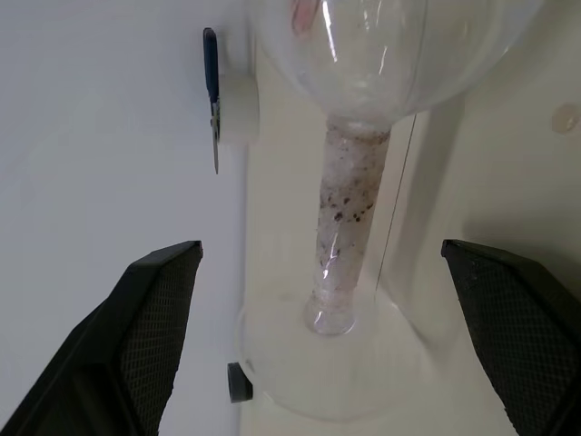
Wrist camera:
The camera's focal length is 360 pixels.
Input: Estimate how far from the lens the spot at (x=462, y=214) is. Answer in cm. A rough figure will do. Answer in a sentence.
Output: In camera coordinates, the spot at (x=462, y=214) has a depth of 12 cm.
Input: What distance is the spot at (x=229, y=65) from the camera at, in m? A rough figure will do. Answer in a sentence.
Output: The camera sees the spot at (x=229, y=65) at a depth of 0.43 m.
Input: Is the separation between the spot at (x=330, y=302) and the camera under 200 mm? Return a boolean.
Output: True
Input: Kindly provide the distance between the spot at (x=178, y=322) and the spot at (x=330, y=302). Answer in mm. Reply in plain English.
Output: Straight-line distance, the spot at (x=178, y=322) to the spot at (x=330, y=302): 83 mm.
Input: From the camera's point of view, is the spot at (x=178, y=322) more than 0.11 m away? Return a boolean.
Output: False
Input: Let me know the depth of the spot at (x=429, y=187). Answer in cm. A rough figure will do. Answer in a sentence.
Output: From the viewpoint of this photo, the spot at (x=429, y=187) is 13 cm away.
